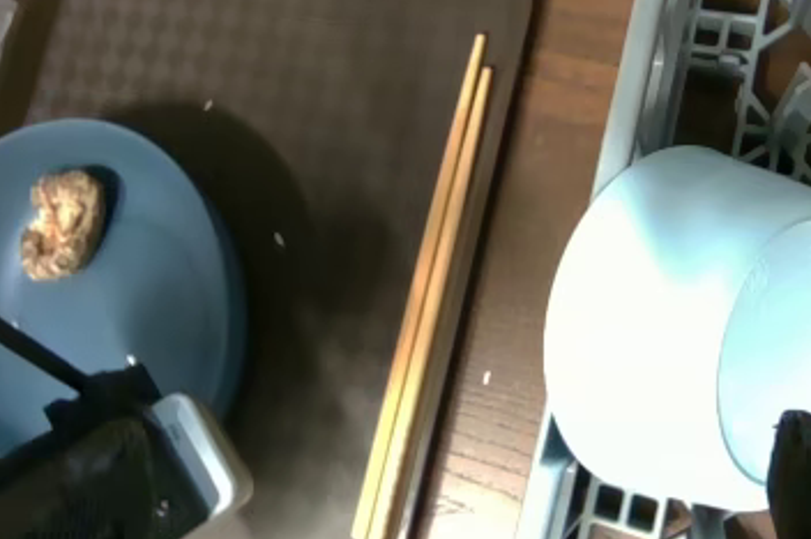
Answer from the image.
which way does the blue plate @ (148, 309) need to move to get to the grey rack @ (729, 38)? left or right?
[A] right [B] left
A
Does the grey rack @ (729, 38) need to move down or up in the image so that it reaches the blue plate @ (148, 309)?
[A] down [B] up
A
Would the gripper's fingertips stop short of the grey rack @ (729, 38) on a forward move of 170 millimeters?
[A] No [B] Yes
B
